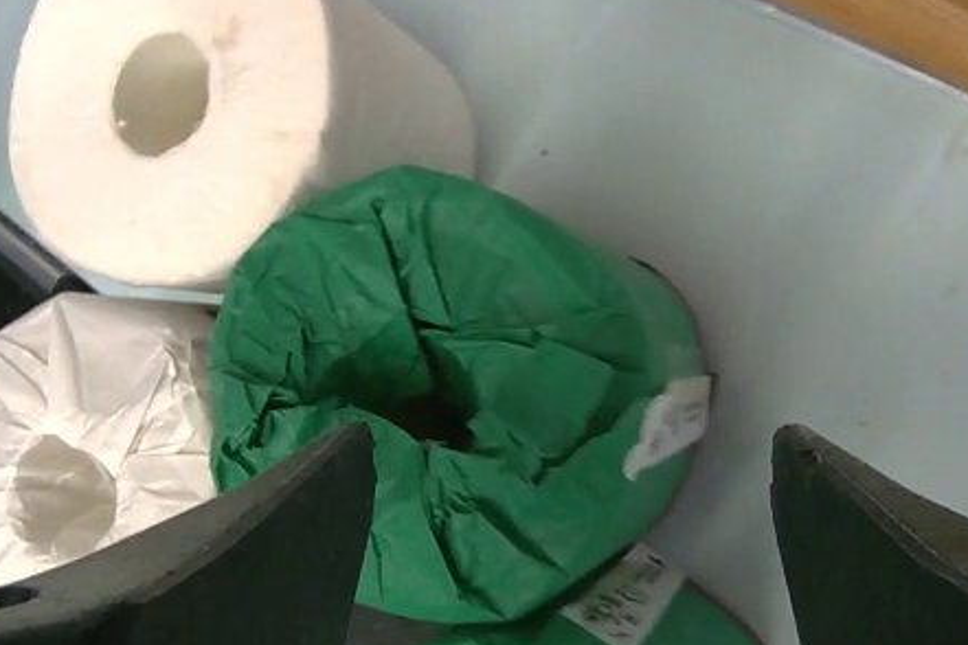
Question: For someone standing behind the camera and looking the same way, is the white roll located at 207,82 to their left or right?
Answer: left

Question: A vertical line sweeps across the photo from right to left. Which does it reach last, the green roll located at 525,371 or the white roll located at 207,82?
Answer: the white roll

